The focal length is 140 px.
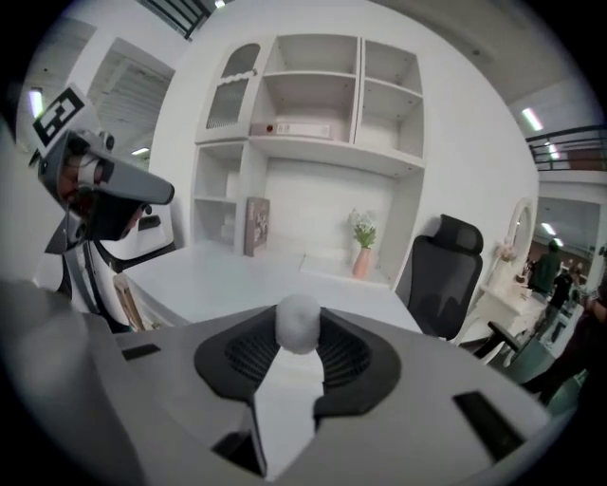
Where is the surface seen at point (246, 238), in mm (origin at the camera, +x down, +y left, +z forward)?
(-2, 265, 641)

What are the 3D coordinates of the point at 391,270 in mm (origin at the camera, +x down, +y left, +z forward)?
(142, -403, 590)

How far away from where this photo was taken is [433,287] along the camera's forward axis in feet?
1.972

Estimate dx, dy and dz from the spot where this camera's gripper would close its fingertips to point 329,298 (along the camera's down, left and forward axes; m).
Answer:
(0.144, -0.094, 0.344)

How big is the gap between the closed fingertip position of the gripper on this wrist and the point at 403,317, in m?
0.484

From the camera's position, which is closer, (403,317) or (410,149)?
(403,317)

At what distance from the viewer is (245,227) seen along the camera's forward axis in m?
0.627

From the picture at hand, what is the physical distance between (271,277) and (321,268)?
0.239 meters

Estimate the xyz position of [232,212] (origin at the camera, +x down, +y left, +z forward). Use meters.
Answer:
(-0.167, 0.435, 0.829)

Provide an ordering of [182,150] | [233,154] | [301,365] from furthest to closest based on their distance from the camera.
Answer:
[182,150] → [233,154] → [301,365]

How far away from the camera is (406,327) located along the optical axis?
0.336 metres

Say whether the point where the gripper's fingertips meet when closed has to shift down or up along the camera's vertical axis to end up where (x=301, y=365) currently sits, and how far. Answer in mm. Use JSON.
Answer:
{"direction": "down", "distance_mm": 199}

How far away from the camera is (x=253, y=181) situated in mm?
622

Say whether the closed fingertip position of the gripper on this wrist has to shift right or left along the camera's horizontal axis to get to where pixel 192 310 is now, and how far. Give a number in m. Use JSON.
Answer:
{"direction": "left", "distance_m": 0.270}

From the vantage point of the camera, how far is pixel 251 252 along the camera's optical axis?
25.76 inches

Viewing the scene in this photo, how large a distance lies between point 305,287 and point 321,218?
40.1 centimetres

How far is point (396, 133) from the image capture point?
58.0 centimetres

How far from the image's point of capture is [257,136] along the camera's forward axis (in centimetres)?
47.6

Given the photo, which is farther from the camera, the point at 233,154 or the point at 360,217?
the point at 233,154

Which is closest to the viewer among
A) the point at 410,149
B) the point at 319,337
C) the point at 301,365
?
the point at 319,337

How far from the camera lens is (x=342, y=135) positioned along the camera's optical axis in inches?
24.99

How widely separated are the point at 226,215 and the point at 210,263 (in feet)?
1.369

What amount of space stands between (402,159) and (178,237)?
150.8 centimetres

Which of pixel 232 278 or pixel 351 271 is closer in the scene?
pixel 232 278

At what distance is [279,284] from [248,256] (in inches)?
10.10

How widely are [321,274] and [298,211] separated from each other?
369 mm

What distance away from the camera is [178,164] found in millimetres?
809
